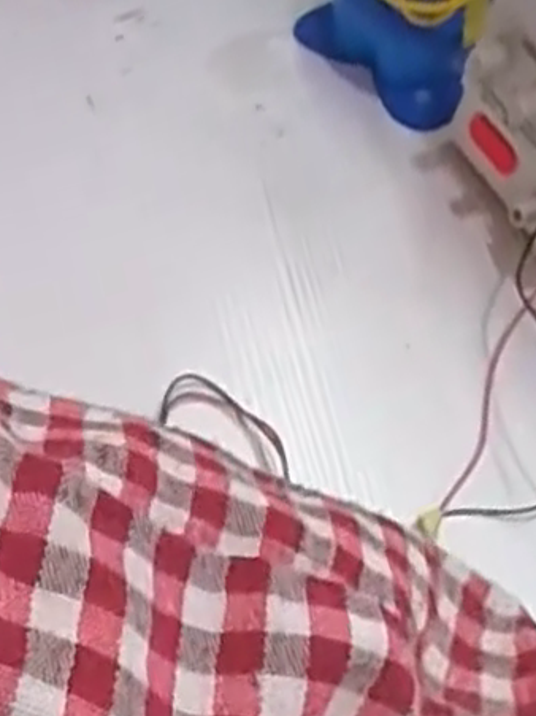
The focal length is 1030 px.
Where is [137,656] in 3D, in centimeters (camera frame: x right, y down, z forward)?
(-1.5, 3.5, 11.6)

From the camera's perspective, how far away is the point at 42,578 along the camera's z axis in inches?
4.45

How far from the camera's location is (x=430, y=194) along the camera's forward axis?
1.621 feet

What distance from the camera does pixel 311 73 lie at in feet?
1.724

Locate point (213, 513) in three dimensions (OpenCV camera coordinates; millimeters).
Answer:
(-8, 22, 141)

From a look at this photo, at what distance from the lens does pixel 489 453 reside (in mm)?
411

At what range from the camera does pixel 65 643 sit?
10.9cm

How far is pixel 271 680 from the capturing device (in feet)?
0.407

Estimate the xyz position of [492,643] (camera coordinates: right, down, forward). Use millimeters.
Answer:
(37, 48, 173)

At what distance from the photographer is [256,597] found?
0.133m

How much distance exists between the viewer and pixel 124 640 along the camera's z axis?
11.5 cm

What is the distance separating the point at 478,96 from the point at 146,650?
1.308ft

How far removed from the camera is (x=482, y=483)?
40.7cm
